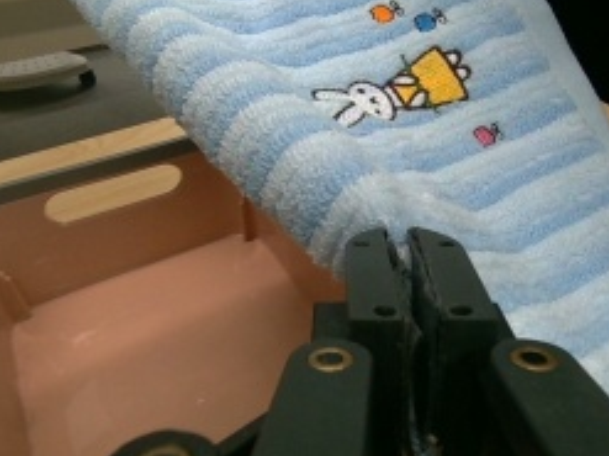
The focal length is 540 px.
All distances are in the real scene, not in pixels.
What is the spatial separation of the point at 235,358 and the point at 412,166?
0.643ft

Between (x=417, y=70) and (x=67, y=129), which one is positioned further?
(x=67, y=129)

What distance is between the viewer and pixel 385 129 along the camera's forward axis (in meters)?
0.178

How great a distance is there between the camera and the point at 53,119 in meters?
1.686

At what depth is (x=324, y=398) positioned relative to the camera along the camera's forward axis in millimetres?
62

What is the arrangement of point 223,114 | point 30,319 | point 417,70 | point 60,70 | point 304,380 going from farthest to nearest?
point 60,70 → point 30,319 → point 417,70 → point 223,114 → point 304,380

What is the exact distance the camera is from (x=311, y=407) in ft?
0.199

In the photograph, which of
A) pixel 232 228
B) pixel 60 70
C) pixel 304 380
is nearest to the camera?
pixel 304 380

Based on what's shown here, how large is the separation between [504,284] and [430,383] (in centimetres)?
8.4

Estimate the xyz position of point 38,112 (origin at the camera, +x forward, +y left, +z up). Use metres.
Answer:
(1.730, 0.821, 0.358)

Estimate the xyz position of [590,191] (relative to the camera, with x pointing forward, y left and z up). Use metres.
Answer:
(0.176, -0.098, 0.013)

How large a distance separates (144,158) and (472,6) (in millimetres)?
222

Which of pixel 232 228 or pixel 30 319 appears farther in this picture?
pixel 232 228

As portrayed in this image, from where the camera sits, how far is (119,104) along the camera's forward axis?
1.751m

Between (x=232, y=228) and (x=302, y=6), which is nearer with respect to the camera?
(x=302, y=6)

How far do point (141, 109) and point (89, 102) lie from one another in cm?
18.1

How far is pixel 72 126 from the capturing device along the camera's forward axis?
1651mm

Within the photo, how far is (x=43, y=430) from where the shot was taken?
0.293 m

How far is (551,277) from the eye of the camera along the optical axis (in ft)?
0.536

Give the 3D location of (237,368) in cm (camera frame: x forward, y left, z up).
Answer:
(31.8, 3.9, -8.3)

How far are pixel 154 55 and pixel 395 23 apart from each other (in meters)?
0.087

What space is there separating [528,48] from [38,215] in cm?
28.6

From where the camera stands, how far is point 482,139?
0.181 metres
